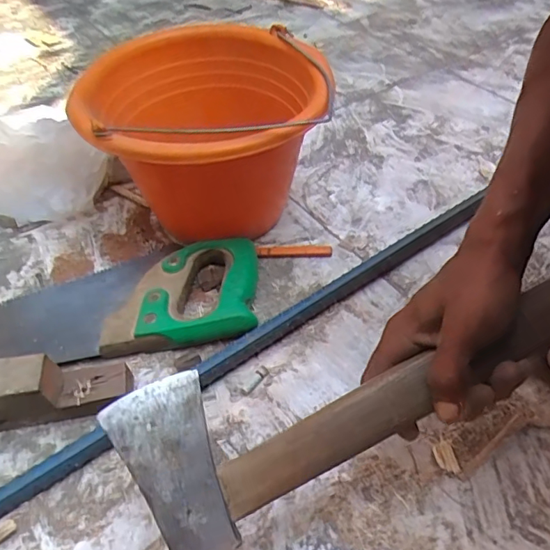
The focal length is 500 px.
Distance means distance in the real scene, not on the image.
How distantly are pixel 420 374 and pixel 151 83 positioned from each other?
42.2cm

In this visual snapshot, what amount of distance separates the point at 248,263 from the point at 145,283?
10.2 centimetres

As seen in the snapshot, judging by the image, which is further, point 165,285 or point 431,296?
point 165,285

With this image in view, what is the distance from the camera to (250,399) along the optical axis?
429 mm

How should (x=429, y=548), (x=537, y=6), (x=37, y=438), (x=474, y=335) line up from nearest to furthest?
1. (x=474, y=335)
2. (x=429, y=548)
3. (x=37, y=438)
4. (x=537, y=6)

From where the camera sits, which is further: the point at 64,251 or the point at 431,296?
the point at 64,251

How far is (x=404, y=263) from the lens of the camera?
528 millimetres

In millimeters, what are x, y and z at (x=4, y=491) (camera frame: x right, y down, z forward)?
(-198, 159, 367)

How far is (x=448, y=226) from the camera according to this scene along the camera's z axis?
540 millimetres

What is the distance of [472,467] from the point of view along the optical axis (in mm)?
381

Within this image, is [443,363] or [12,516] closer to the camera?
[443,363]

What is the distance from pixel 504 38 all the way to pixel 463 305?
0.740 meters

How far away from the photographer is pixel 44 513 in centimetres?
37.1

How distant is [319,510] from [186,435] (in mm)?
126

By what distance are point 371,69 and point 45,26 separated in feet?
2.284

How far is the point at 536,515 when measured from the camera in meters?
0.357

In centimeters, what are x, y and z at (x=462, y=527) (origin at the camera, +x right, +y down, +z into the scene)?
(13.3, 17.8, 35.4)

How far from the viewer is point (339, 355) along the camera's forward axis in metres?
0.456

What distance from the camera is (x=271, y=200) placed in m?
0.547

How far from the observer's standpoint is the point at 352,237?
557 millimetres

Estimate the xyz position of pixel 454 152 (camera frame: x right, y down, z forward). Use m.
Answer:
(0.235, -0.160, 0.654)

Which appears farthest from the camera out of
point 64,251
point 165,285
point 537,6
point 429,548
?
point 537,6
